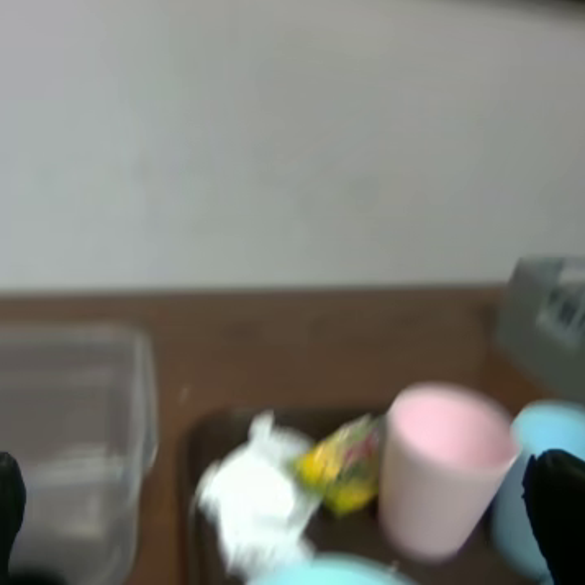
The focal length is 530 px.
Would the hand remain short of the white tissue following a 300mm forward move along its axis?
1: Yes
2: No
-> 2
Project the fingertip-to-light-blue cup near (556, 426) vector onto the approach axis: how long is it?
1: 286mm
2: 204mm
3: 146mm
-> 2
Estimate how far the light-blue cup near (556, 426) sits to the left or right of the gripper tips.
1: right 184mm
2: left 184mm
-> 1
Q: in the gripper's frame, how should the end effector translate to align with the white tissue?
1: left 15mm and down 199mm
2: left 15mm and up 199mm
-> 1
